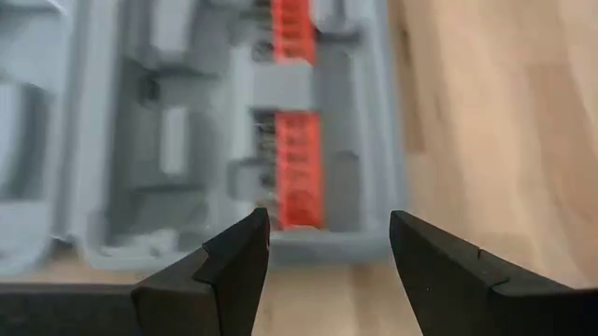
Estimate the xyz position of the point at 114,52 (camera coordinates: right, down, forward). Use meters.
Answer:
(-0.079, -0.050, 0.127)

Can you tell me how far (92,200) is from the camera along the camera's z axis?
10.8 cm

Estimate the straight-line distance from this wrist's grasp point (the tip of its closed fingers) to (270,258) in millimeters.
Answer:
25

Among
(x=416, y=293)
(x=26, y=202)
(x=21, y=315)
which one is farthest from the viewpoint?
(x=26, y=202)

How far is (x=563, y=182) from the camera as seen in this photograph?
15.2 cm

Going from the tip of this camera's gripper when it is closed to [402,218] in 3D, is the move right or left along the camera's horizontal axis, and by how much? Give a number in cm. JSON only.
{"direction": "right", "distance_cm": 2.3}

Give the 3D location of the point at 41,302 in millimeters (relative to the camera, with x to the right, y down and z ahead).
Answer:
(-31, 16, 36)

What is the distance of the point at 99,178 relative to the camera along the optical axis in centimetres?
11.0

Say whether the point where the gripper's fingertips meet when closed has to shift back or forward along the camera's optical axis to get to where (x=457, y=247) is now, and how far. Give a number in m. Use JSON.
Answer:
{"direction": "back", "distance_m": 0.034}

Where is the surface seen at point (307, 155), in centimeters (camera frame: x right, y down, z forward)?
(0.3, -0.7, 12.6)

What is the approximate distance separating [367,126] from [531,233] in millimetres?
96

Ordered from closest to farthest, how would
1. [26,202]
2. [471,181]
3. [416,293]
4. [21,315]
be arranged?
[21,315] < [416,293] < [26,202] < [471,181]

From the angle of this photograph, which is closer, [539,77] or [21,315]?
[21,315]

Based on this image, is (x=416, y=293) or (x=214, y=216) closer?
(x=416, y=293)

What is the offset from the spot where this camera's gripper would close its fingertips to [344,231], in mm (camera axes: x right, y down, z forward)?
(8, 6, 15)

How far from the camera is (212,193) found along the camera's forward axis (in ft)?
0.41

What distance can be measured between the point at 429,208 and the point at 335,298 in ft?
0.20

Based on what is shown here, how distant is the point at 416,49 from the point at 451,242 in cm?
11.9

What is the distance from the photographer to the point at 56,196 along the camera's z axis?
10.8cm

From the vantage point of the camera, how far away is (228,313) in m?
0.07

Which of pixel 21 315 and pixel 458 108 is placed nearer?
pixel 21 315

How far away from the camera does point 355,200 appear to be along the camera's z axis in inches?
5.15

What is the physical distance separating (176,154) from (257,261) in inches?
2.49

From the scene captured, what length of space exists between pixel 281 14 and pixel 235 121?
2.15 inches

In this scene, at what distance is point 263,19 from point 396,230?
0.371 feet

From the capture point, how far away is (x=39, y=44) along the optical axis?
0.439 feet

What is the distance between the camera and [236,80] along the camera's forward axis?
13.5cm
